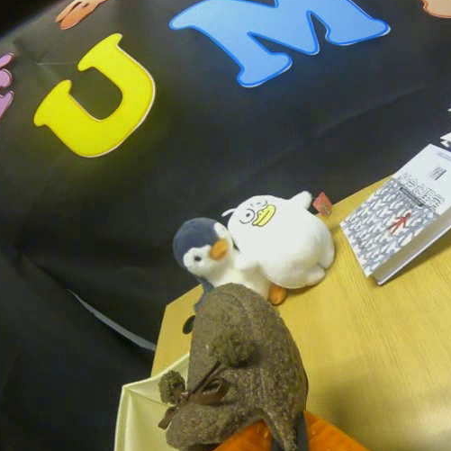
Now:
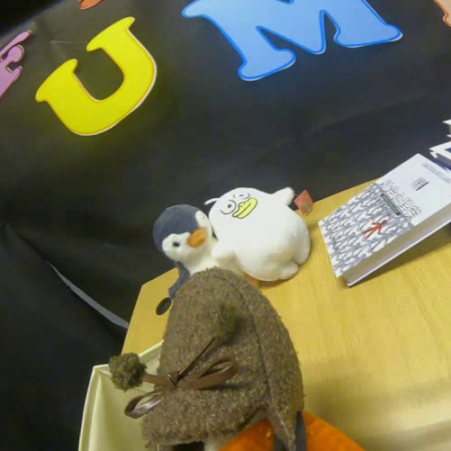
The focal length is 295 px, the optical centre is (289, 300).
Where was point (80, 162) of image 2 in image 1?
[89, 184]
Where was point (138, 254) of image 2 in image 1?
[159, 273]
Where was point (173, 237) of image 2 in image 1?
[194, 251]
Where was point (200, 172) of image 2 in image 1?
[214, 183]
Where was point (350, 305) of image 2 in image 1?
[384, 303]
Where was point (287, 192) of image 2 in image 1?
[304, 196]
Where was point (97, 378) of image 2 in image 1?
[128, 397]
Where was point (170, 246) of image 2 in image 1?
[192, 261]
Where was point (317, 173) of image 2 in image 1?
[331, 174]
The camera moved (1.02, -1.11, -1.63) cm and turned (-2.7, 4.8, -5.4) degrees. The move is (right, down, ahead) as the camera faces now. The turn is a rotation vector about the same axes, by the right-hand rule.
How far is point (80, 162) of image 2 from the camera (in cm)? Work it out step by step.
Match in image 1: (89, 184)
Lens distortion: too large to triangulate
Estimated depth ≈ 50.5 cm
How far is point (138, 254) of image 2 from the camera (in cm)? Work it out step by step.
Match in image 1: (159, 273)
Lens distortion: too large to triangulate
Estimated depth ≈ 76.8 cm
